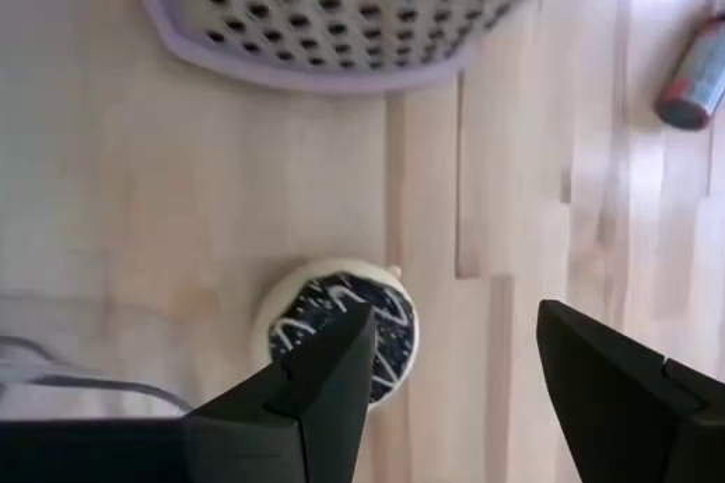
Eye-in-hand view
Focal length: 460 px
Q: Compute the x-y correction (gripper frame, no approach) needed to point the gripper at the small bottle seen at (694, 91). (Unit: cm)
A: right: 16.9 / up: 4.8
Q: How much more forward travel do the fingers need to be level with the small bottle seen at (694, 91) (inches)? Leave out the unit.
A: 8.8
